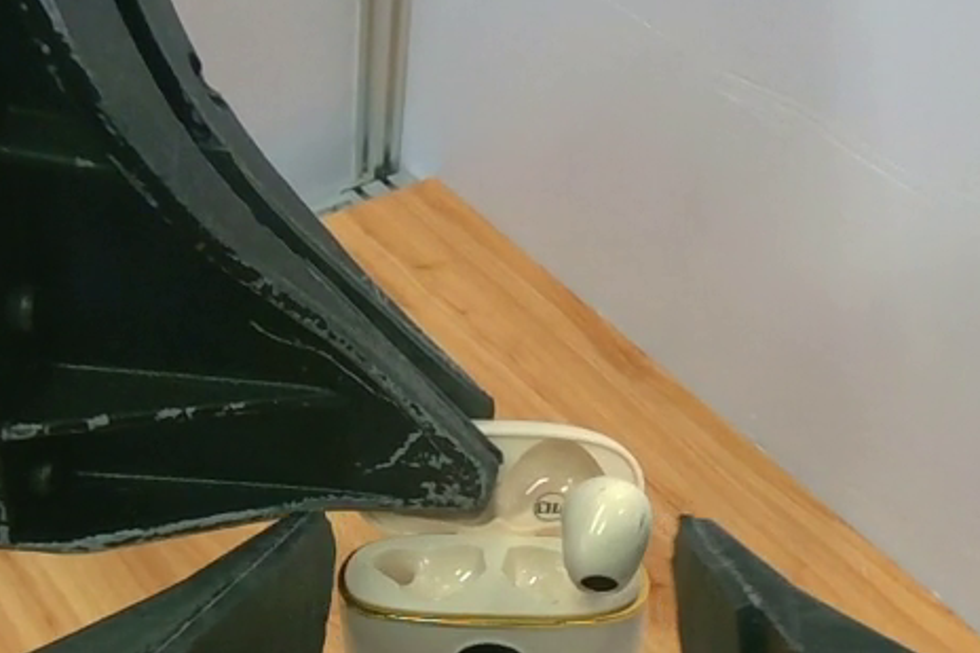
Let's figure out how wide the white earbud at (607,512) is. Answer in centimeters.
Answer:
Close to 1.4 cm.
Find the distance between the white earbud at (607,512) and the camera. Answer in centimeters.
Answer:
That's 14.1 cm.
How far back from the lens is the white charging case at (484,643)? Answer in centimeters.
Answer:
Approximately 14.9 cm.
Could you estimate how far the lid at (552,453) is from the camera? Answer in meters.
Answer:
About 0.162 m from the camera.
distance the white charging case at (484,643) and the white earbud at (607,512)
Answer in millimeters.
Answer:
It comes to 31 mm.
